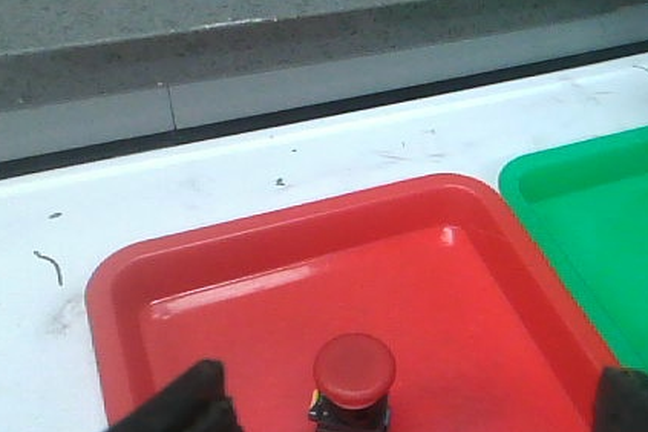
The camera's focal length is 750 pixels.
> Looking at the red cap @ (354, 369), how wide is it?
I'd put it at 38 mm.
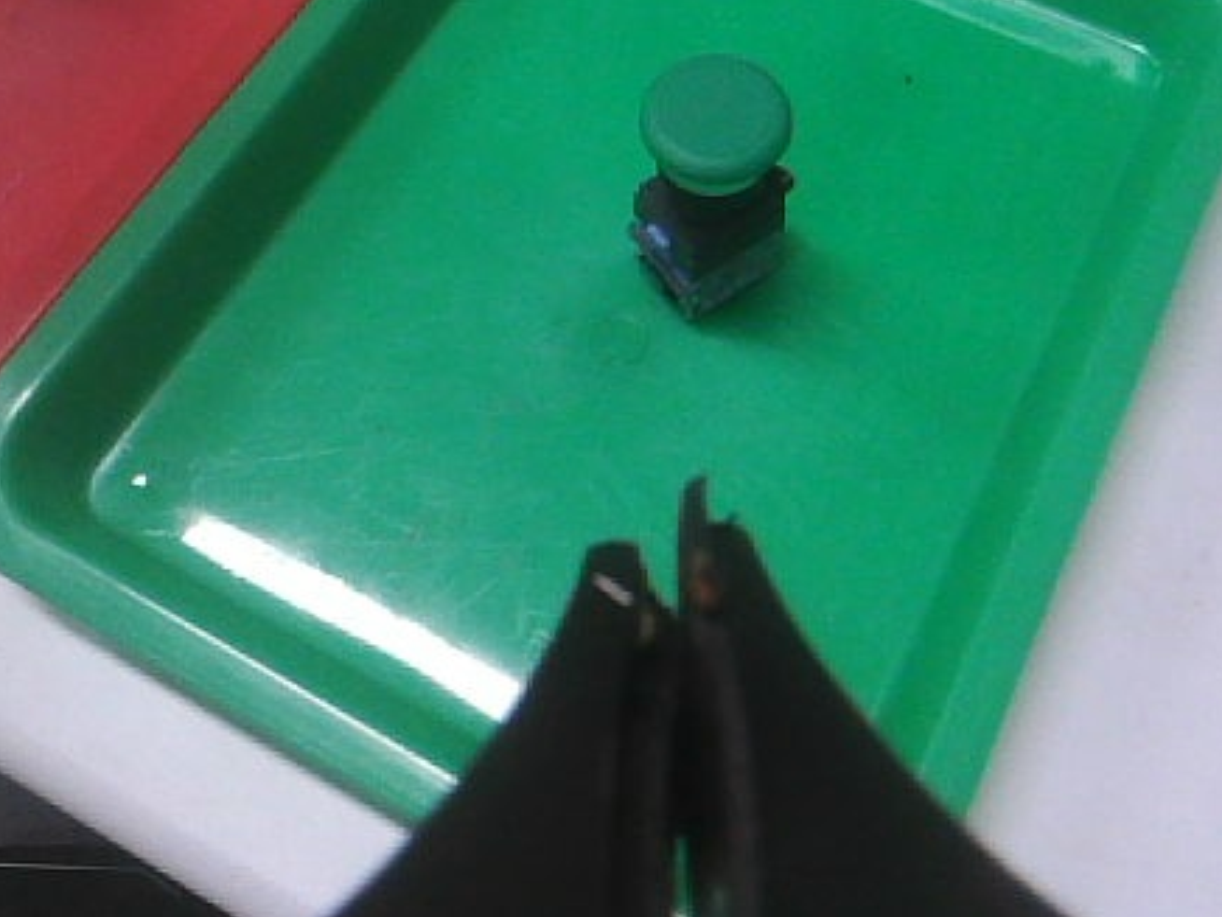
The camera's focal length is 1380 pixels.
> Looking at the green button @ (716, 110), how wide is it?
I'd put it at 36 mm.
